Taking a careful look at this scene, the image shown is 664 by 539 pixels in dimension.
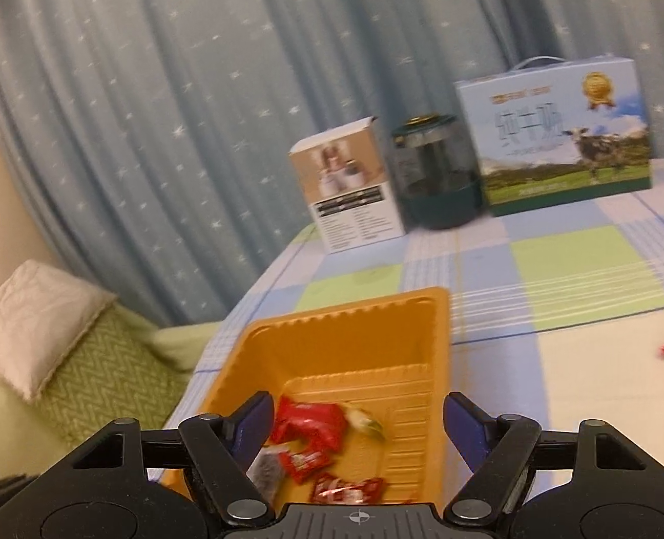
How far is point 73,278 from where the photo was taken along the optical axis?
3.240 ft

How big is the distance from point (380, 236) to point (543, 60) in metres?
0.399

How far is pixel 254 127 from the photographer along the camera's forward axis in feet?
2.692

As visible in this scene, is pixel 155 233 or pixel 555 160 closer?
pixel 555 160

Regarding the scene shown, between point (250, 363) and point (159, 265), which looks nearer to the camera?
point (250, 363)

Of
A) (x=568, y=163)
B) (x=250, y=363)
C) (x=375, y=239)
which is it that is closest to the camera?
(x=250, y=363)

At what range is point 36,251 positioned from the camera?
1.160 m

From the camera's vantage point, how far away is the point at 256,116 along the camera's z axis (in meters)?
0.806

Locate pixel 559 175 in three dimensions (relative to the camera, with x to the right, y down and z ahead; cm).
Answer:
(32.8, -14.5, 47.9)

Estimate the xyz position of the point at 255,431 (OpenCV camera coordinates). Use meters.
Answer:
(-0.024, 0.048, 0.106)

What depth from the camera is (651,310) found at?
0.870 feet

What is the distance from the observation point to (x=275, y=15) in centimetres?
66.7

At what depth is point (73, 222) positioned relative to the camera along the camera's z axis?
1112 millimetres

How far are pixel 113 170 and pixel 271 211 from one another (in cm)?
53.8

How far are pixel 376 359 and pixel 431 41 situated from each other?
1.898 ft

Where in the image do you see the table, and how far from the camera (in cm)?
[590, 363], 26.0 cm

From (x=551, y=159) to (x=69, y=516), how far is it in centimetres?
59.5

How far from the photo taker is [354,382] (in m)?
0.364
